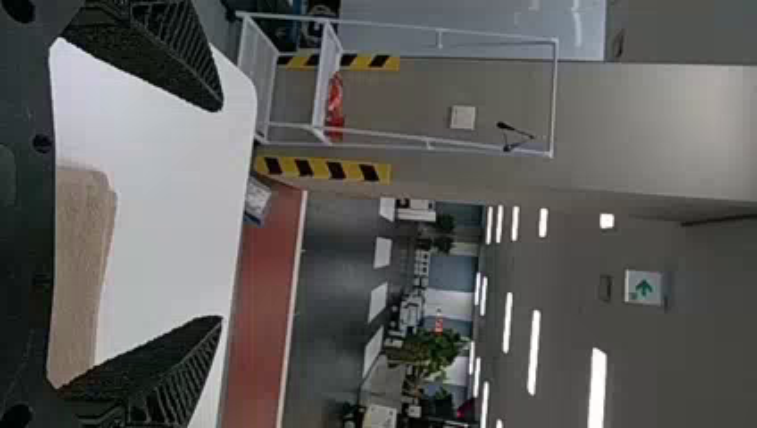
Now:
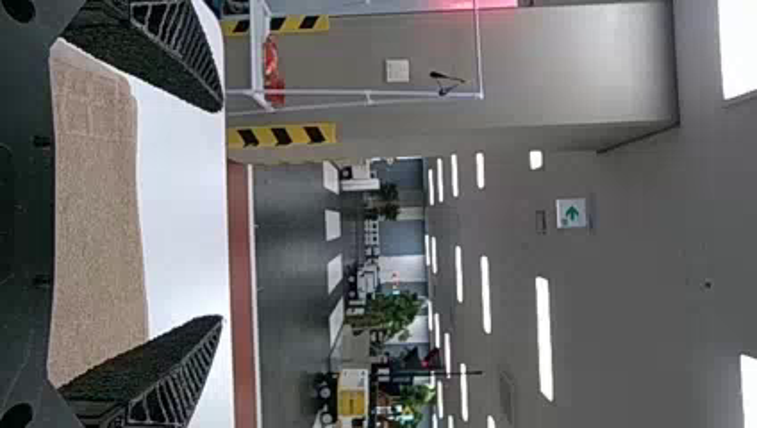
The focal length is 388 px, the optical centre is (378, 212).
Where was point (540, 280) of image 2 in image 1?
[597, 353]
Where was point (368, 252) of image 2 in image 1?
[416, 282]
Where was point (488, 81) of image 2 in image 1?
[560, 138]
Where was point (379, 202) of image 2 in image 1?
[433, 233]
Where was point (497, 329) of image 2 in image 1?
[542, 393]
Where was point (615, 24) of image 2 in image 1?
[718, 89]
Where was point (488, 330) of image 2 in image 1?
[532, 392]
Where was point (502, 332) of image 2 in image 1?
[547, 398]
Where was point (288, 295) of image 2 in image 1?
[326, 320]
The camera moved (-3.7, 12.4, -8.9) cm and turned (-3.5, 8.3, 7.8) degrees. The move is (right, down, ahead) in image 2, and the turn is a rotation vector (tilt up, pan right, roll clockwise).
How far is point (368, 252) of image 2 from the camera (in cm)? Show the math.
In image 1: (416, 282)
Lens distortion: small
Corrected for the turn = (416, 282) rotated by (3.5, -8.3, -7.8) degrees = (367, 256)
Shift in y = 256 - 252 = 4 px, too small to triangulate
Estimated depth ≈ 957.8 cm
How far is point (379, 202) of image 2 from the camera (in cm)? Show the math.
In image 1: (433, 233)
Lens distortion: small
Corrected for the turn = (433, 233) rotated by (3.5, -8.3, -7.8) degrees = (377, 205)
Shift in y = 205 - 202 = 3 px, too small to triangulate
Estimated depth ≈ 962.1 cm
